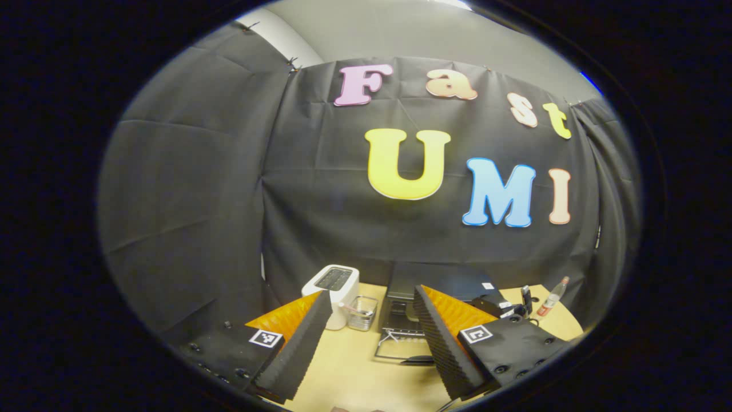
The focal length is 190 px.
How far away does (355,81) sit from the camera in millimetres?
696

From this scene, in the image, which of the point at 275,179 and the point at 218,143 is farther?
the point at 275,179

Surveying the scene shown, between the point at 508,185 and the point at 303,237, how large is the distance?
96.9 cm

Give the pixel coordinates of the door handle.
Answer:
[417, 360]

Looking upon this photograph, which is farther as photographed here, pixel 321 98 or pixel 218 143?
pixel 321 98

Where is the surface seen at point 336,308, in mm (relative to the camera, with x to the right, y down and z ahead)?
(-84, 312, 443)

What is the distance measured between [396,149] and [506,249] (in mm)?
701

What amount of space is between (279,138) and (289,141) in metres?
0.064

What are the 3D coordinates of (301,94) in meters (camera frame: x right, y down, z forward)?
(-0.347, -0.701, 0.740)

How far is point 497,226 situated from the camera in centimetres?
63.4

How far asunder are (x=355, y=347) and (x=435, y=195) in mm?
672

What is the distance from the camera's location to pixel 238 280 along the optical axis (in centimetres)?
59.4

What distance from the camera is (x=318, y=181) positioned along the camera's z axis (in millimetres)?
765

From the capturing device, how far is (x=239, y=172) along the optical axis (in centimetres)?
60.6

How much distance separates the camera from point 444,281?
47.7 centimetres

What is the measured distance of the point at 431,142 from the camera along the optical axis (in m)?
0.657

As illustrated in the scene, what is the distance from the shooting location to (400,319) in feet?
1.531

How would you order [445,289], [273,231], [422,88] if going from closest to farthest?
[445,289]
[422,88]
[273,231]
